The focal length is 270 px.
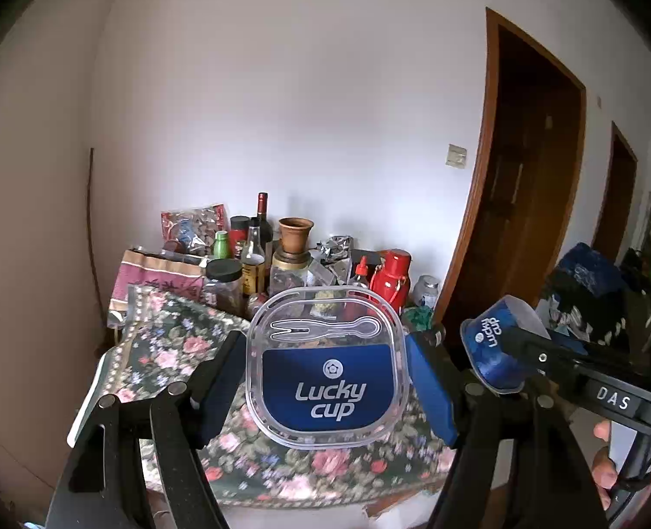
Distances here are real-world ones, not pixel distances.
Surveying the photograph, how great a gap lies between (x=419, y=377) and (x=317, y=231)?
865 mm

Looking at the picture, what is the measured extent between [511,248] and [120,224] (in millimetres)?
2153

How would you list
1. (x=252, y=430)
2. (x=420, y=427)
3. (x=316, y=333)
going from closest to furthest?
(x=316, y=333) < (x=252, y=430) < (x=420, y=427)

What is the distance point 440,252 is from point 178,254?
0.978 meters

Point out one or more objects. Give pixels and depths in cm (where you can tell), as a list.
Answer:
- clay pot (296, 235): 61.9 cm
- clear plastic lid (326, 377)
- floral cloth (161, 352): 47.5 cm

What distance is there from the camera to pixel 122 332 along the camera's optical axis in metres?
0.479

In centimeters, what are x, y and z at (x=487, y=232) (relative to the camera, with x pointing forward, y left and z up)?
(164.9, -116.6, 23.0)

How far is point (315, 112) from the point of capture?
75.7cm

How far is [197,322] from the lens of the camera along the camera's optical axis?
55.6 centimetres

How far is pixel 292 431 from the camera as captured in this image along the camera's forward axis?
90 millimetres

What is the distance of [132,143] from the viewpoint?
686 mm

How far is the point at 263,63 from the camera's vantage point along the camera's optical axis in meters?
0.656

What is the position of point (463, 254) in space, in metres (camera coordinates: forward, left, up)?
(1.047, -0.603, 0.045)

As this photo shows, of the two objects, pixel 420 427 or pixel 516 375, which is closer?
pixel 516 375

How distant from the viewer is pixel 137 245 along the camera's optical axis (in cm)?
84.1

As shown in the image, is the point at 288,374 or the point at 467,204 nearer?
the point at 288,374

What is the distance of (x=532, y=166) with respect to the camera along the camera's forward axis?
122.1cm

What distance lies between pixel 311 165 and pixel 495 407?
86.5 centimetres
